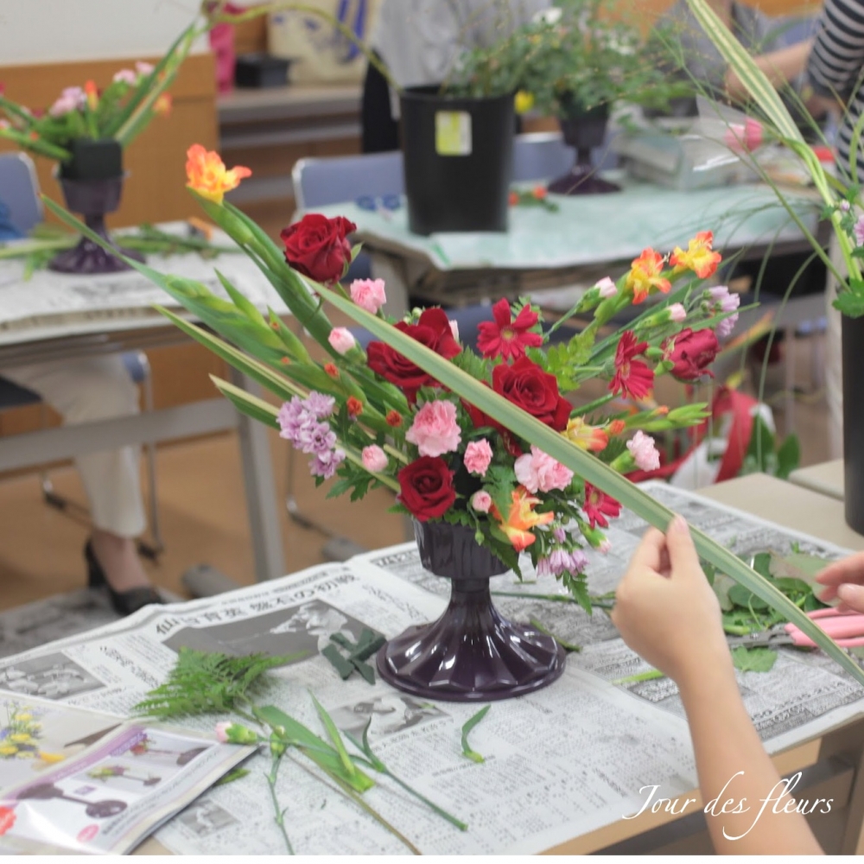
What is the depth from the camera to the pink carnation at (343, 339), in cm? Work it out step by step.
Edges: (333, 328), (349, 350)
Real size across the line of sight ≈ 2.1 cm
Apparent size = √((349 - 333)² + (350 - 328)²) = 27 px
Focal length ≈ 1220 px
Distance = focal length × real size / apparent size = 1220 × 2.1 / 27 = 94.9 cm
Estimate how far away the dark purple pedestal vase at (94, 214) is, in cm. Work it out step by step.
Edges: (95, 180), (95, 274)
Real size across the line of sight ≈ 16.9 cm
Apparent size = 274 - 180 = 94 px
Distance = focal length × real size / apparent size = 1220 × 16.9 / 94 = 219.3 cm
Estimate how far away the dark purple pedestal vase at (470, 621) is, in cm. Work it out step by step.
Edges: (376, 658), (566, 658)
Real size across the line of sight ≈ 15.3 cm
Apparent size = 566 - 376 = 190 px
Distance = focal length × real size / apparent size = 1220 × 15.3 / 190 = 98.2 cm
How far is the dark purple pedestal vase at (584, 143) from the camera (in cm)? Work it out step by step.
Edges: (594, 107), (594, 194)
Real size across the line of sight ≈ 19.8 cm
Apparent size = 194 - 107 = 87 px
Distance = focal length × real size / apparent size = 1220 × 19.8 / 87 = 277.7 cm
